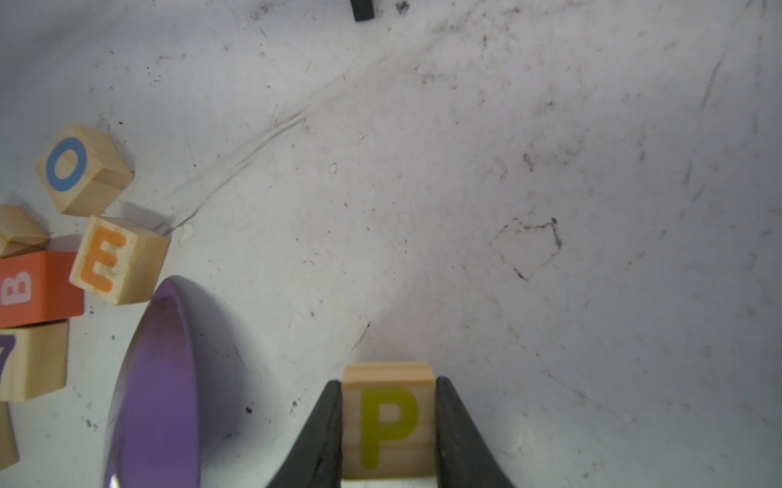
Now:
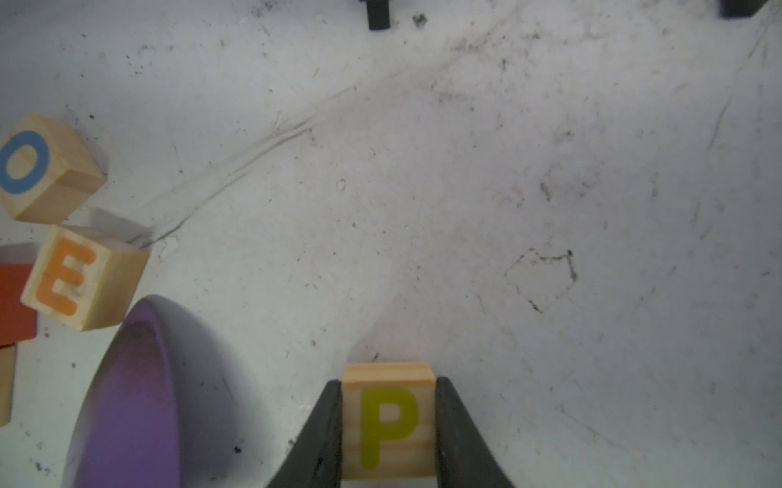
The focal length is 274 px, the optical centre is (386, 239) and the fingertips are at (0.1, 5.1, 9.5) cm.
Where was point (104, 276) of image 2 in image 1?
[132, 258]
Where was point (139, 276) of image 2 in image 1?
[162, 259]
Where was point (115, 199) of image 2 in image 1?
[141, 193]
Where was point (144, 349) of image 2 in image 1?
[168, 319]
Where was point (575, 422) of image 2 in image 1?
[562, 386]
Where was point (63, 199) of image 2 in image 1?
[100, 194]
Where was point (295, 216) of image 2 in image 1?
[293, 199]
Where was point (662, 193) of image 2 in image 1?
[651, 156]
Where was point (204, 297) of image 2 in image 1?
[217, 276]
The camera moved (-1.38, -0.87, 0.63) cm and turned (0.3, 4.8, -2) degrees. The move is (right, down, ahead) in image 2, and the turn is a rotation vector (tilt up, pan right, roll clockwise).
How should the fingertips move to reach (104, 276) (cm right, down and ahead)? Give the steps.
In image 1: (132, 258)
Lens distortion: small
With the camera's turn undone = (132, 258) rotated by (-0.3, -4.8, 2) degrees = (85, 251)
Shift in y = 251 - 276 = -25 px
Pixels from centre = 251 - 239 = 12 px
Depth = (focal length * move down - pixels from centre * move ahead) / shift = (274 * (-0.87) - 12 * 0.63) / (-25) = (-238.38 - 7.56) / (-25) = -245.94 / (-25) = 9.8 cm
Right of the camera = (x - centre x) * depth / focal length = (104 - 386) * 9.8 / 274 = -10.1 cm
Down from the camera = (y - centre y) * depth / focal length = (276 - 239) * 9.8 / 274 = 1.3 cm
Offset = (right, down, depth) - fingertips = (-10.1, 1.3, 9.8) - (0.1, 5.1, 9.5) = (-10.2, -3.8, 0.3) cm
Would the fingertips close on that exact spot? no
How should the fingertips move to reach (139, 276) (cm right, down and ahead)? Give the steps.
In image 1: (162, 259)
Lens distortion: small
With the camera's turn undone = (162, 259) rotated by (-0.3, -4.8, 2) degrees = (120, 253)
Shift in y = 253 - 276 = -23 px
Pixels from centre = 253 - 239 = 14 px
Depth = (focal length * move down - pixels from centre * move ahead) / shift = (274 * (-0.87) - 14 * 0.63) / (-23) = (-238.38 - 8.82) / (-23) = -247.2 / (-23) = 10.7 cm
Right of the camera ~ -9.7 cm
Down from the camera ~ 1.3 cm
Offset = (right, down, depth) - fingertips = (-9.7, 1.3, 10.7) - (0.1, 5.1, 9.5) = (-9.8, -3.8, 1.2) cm
Would the fingertips close on that exact spot? no
